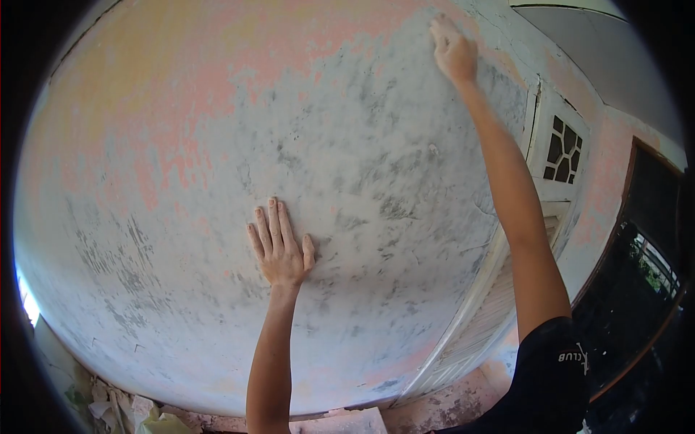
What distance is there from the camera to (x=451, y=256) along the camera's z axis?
0.550m

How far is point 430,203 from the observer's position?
444mm

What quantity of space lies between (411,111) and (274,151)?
0.237 meters

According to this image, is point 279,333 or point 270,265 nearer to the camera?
point 279,333

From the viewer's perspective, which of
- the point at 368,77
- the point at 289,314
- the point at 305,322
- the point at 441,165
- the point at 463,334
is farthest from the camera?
the point at 463,334

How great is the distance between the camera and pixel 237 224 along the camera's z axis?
1.130ft

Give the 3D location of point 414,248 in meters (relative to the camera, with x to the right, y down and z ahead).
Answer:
(0.135, 0.056, 0.493)

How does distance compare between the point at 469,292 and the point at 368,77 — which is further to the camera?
the point at 469,292

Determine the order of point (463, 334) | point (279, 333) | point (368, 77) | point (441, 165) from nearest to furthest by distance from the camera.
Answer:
point (368, 77)
point (279, 333)
point (441, 165)
point (463, 334)

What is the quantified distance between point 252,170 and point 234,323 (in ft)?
1.282

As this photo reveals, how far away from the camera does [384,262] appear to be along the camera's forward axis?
488 millimetres

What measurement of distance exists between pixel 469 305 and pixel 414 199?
569mm

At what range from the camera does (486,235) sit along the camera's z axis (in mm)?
566

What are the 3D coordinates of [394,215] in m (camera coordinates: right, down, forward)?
(0.078, -0.018, 0.432)

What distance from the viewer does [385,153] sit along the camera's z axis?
0.364m

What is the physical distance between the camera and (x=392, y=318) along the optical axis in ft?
2.020

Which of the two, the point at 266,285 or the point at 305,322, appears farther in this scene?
the point at 305,322

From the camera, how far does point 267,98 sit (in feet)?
0.868

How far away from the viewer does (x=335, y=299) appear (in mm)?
505

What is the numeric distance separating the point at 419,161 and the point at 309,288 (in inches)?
13.53

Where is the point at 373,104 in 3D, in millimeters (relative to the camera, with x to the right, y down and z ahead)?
(30, -191, 316)

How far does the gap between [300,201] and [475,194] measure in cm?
39.9

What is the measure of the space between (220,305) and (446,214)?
561mm
